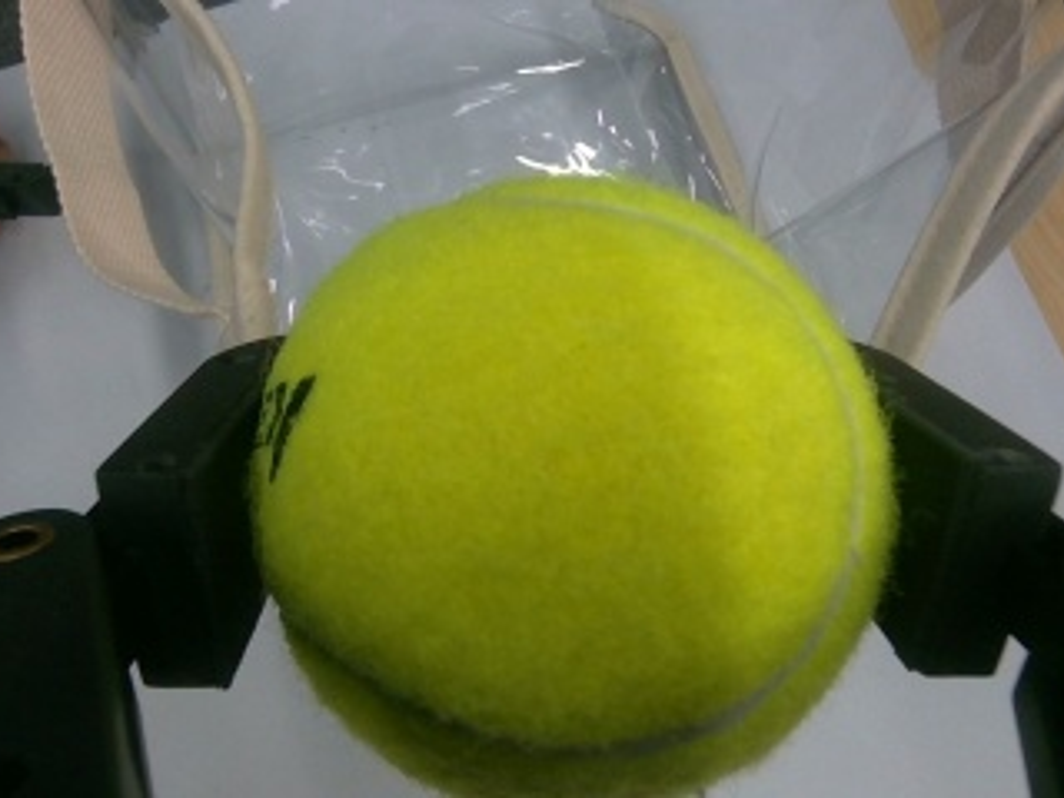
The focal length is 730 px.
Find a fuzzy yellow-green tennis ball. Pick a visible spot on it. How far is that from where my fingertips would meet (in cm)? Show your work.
Where the fingertips would meet: at (548, 440), depth: about 11.2 cm
Fuzzy yellow-green tennis ball: at (570, 483), depth: about 6.5 cm
Ahead = object depth - fingertip depth = 6.5 - 11.2 = -4.7 cm
Right of the fingertips: about -0.2 cm
Down from the fingertips: about 0.1 cm
Total distance = sqrt(ahead^2 + right^2 + down^2) = sqrt((-4.7)^2 + (-0.2)^2 + 0.1^2) = 4.7 cm
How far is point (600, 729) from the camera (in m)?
0.062
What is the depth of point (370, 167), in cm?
35.6
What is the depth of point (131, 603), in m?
0.074
